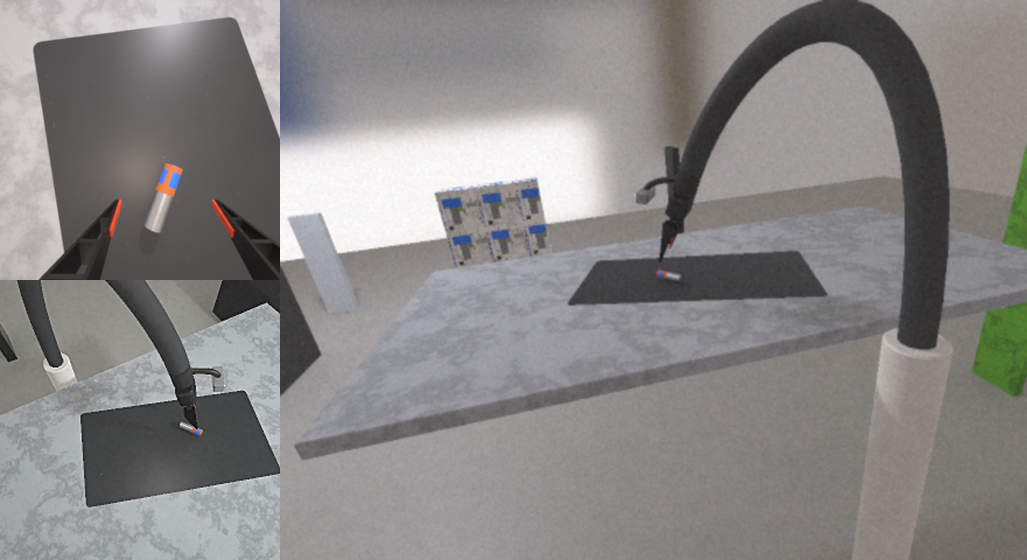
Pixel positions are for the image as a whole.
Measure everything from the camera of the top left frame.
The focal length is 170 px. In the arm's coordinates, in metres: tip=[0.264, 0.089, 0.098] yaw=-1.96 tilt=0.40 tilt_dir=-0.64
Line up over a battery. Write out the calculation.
Battery: at (162, 198)
Going straight down, the gripper lands at: (156, 193)
Error right in the picture ≈ 0.006 m
Error up in the picture ≈ -0.004 m
Picture right, in the arm's axes = (cos(yaw), sin(yaw)) = (cos(-1.96), sin(-1.96)) = (-0.379, -0.925)
Picture up, in the arm's axes = (-sin(yaw), cos(yaw)) = (0.925, -0.379)
Move = error right * picture right + error up * picture up = 0.006 * (-0.379, -0.925) + (-0.004) * (0.925, -0.379) = (-0.006, -0.004) m
New position = tip + move = (0.264, 0.089) + (-0.006, -0.004) = (0.258, 0.085) m
Distance to move = sqrt((-0.006)^2 + (-0.004)^2) = 0.007 m
Lined up before moving (within 0.02 m)? 0.007 < 0.02, so yes
